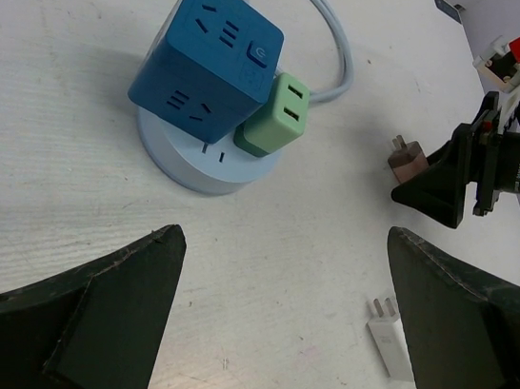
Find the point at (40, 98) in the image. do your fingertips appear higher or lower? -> lower
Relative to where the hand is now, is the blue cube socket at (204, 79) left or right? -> left
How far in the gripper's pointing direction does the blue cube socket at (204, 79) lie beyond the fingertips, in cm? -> approximately 8.0 centimeters
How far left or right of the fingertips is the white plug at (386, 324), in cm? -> right by 8.1 centimeters
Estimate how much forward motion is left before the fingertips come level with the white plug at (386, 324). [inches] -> approximately 1.3 inches
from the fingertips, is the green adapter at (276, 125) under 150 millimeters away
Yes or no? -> yes
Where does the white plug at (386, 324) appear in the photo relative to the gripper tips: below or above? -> below
